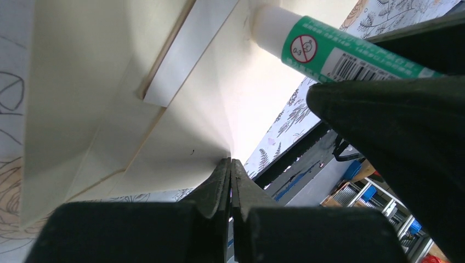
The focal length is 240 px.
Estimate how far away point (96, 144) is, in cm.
8.1
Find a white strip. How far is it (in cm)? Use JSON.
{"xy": [210, 11], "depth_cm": 8.0}
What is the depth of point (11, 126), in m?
0.061
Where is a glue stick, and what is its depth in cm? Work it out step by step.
Position in the image: (333, 57)
Edges: (333, 82), (352, 36)
Size in pixels = √((352 − 333)² + (82 − 36)²) = 50 px
Actual size ≈ 1.6 cm
Depth = focal length × actual size / size in pixels = 240 × 1.6 / 50 = 7.7 cm
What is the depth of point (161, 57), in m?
0.078
